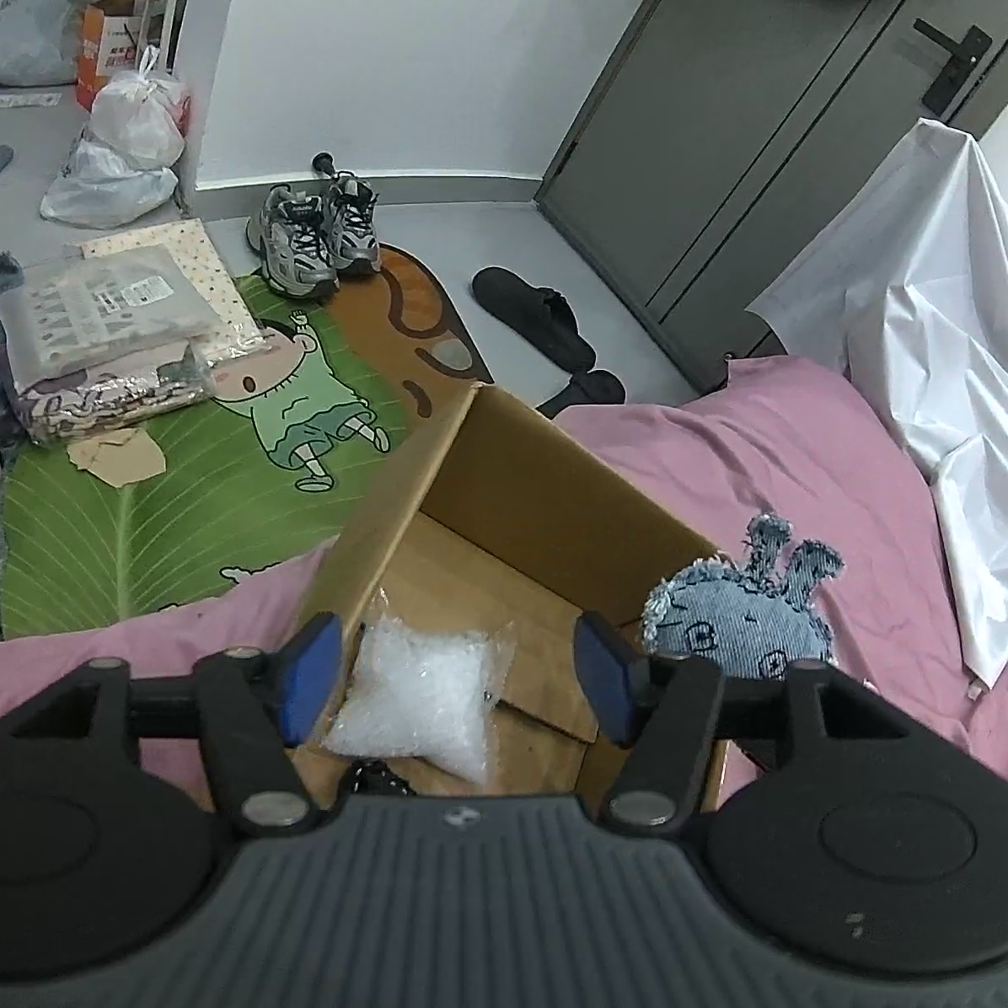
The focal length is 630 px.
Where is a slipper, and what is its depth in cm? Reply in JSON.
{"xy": [538, 314], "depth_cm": 115.0}
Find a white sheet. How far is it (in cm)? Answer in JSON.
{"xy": [908, 295], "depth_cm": 56.1}
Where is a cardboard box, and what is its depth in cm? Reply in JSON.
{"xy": [491, 523], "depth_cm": 30.1}
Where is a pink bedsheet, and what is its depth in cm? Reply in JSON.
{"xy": [786, 440], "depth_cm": 50.0}
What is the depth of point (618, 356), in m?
1.297
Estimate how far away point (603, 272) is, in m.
1.468
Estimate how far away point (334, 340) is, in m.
1.003
